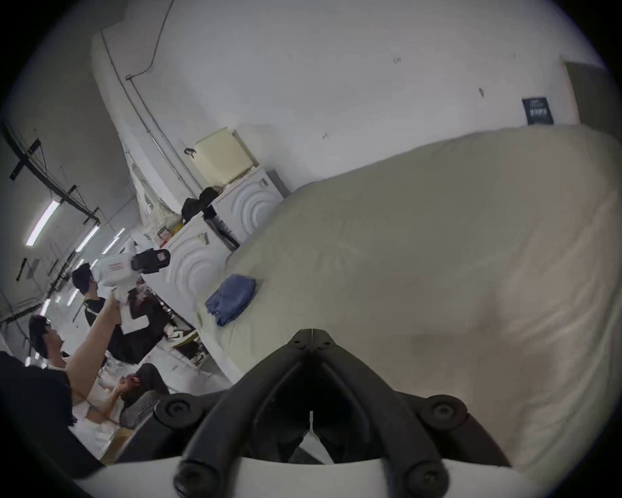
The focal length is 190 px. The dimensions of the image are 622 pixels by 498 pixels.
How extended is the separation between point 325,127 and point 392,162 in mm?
526

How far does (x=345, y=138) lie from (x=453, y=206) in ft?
3.058

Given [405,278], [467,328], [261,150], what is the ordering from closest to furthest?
[467,328]
[405,278]
[261,150]

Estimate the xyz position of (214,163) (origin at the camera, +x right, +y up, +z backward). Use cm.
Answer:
(-77.4, 68.6, -132.7)

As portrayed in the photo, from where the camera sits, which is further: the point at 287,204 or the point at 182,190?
the point at 182,190

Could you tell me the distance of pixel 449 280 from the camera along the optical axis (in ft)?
0.840

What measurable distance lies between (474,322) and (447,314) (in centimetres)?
4.4

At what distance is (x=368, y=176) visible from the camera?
0.858 metres

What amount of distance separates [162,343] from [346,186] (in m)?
1.643

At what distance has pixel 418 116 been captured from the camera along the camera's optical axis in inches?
29.02

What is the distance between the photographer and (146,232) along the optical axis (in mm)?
1072

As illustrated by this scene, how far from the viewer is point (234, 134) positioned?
1514 mm

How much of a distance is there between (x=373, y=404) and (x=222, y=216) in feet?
4.480

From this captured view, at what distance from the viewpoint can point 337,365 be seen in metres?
0.070

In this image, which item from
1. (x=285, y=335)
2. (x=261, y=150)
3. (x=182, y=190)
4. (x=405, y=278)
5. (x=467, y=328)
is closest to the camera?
(x=467, y=328)

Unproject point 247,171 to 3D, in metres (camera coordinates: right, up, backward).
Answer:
(-0.558, 0.678, -1.542)

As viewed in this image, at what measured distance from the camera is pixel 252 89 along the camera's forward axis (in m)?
1.068

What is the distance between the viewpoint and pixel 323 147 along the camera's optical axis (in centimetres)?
120.4

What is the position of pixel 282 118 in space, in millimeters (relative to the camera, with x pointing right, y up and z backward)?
(-210, 937, -1176)

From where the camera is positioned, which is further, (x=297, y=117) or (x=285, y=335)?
(x=297, y=117)

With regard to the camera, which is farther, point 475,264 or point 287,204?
point 287,204

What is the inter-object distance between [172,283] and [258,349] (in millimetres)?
930

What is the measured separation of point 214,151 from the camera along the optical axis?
4.311ft
